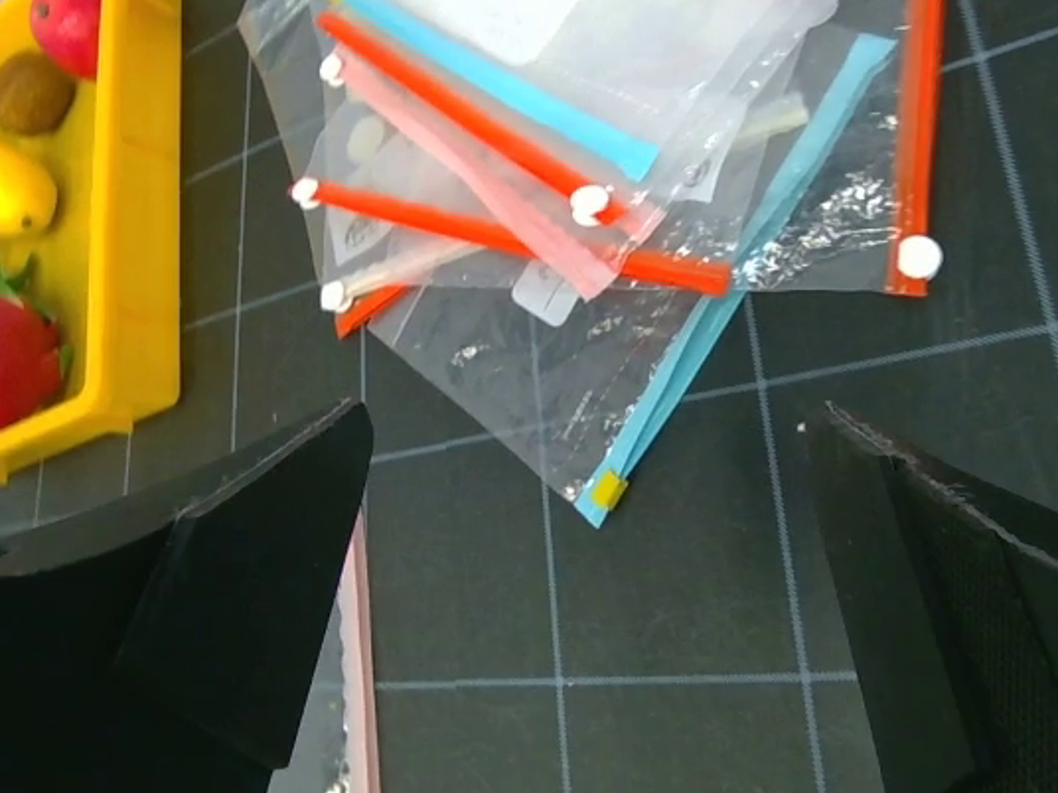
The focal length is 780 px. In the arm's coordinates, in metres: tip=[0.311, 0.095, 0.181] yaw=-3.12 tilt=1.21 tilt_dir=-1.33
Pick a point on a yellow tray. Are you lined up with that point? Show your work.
Yellow tray: pixel (107, 261)
Where the gripper would land if lowered straight down: (812, 482)
Error right in the picture ≈ -0.382 m
Error up in the picture ≈ 0.135 m
Picture right, in the arm's axes = (cos(yaw), sin(yaw)) = (cos(-3.12), sin(-3.12)) = (-1.000, -0.022)
Picture up, in the arm's axes = (-sin(yaw), cos(yaw)) = (0.022, -1.000)
Move = error right * picture right + error up * picture up = -0.382 * (-1.000, -0.022) + 0.135 * (0.022, -1.000) = (0.385, -0.127) m
Target = tip + move = (0.311, 0.095) + (0.385, -0.127) = (0.696, -0.032) m
Length of the move = sqrt(0.385^2 + (-0.127)^2) = 0.405 m
Lined up (within 0.02 m)? 0.405 >= 0.02, so no
